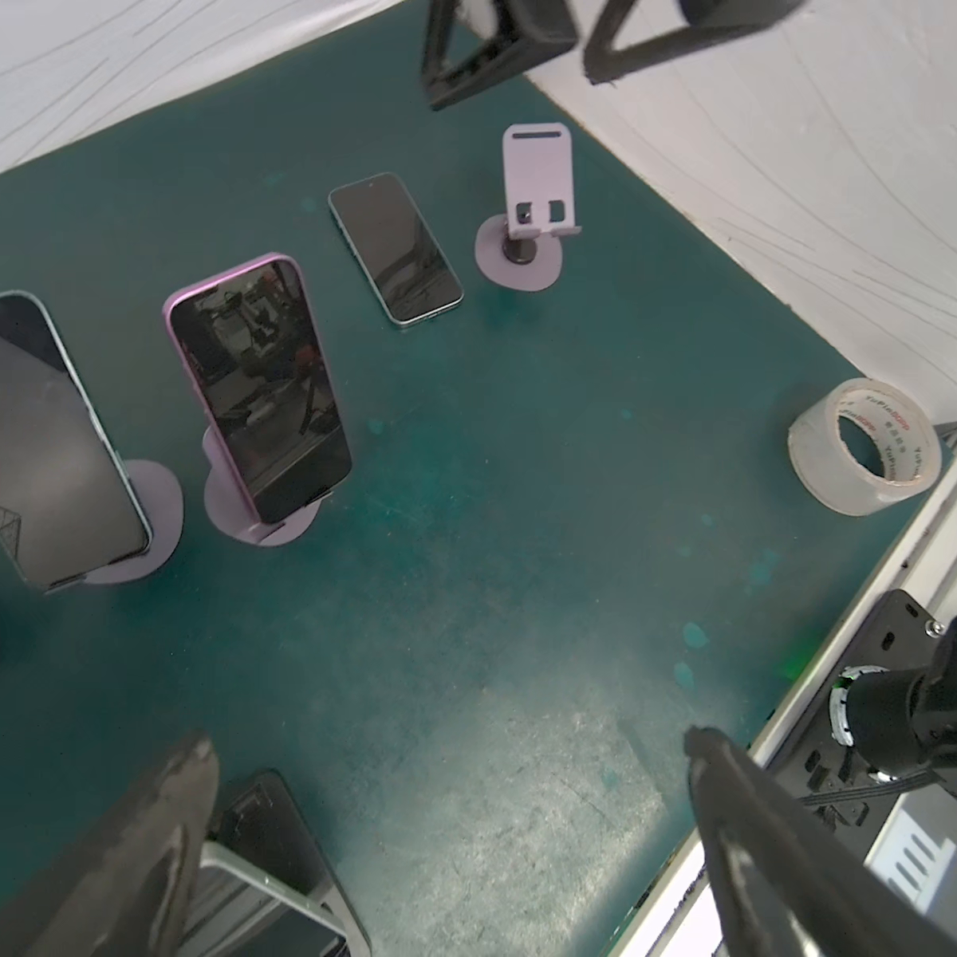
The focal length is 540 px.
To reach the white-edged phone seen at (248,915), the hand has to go left.
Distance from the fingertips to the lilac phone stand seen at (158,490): 35.8 centimeters.
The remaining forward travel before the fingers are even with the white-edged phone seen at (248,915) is 4.8 centimeters.
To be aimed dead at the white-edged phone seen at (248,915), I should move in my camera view down.
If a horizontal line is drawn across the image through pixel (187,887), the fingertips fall above it.
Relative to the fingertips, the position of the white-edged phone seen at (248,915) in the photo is lower.
